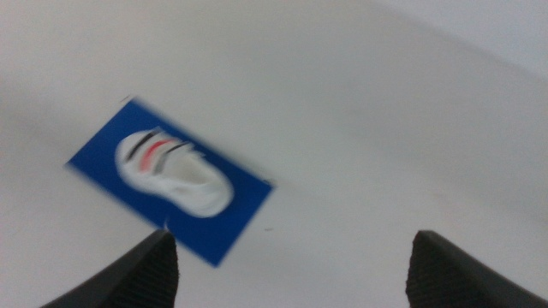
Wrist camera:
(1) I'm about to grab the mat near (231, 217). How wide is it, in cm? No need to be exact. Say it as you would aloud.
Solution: Ten centimetres
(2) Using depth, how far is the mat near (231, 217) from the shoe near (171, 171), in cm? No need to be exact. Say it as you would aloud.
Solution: Eight centimetres
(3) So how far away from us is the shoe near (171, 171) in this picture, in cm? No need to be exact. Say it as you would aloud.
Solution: Thirty-six centimetres
